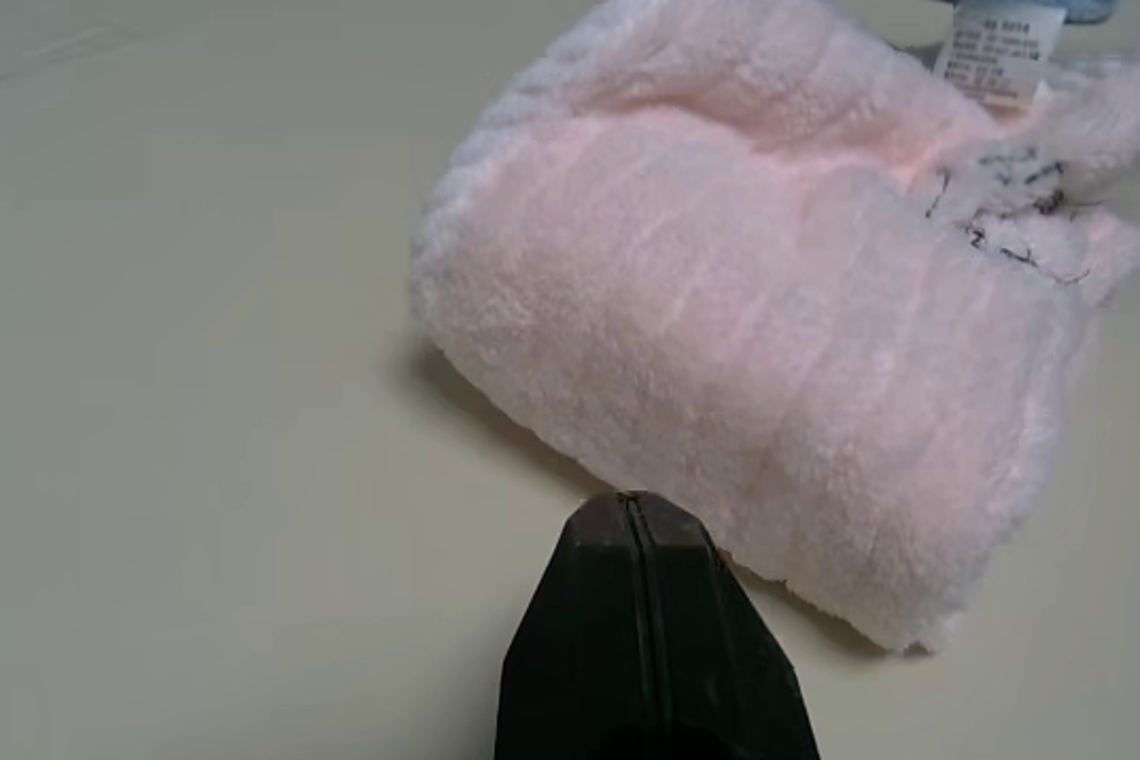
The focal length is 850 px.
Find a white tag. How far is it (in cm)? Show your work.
Pixel: (1000, 43)
Edges: (945, 40), (1046, 67)
Size in pixels = √((1046 − 945)² + (67 − 40)²) = 105 px
Real size ≈ 2.7 cm
Distance = focal length × real size / size in pixels = 850 × 2.7 / 105 = 21.9 cm
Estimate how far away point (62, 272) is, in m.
0.248
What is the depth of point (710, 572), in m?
0.094
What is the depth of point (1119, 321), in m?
0.245
